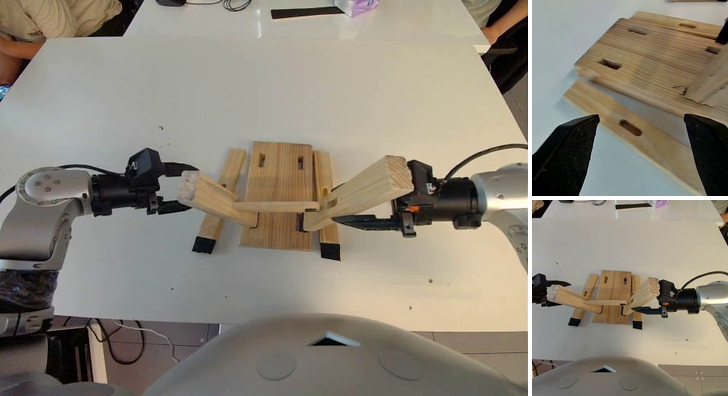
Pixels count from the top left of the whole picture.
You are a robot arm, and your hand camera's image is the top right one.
distance camera point (x=615, y=102)
(in inches) Roughly is fine. Digits only.
=> 7
Does point (x=568, y=130) lie beyond 2 inches of the camera?
=> yes
At what distance from the camera does point (x=621, y=86) appear? (in inches) Roughly is fine. Digits only.
=> 7
depth from camera for point (x=690, y=124)
(in inches) Roughly is fine. Digits only.
=> 4
Measure the straight-line distance from point (x=716, y=111) to point (x=621, y=86). (in inches) Roughly is fine. Digits only.
=> 5
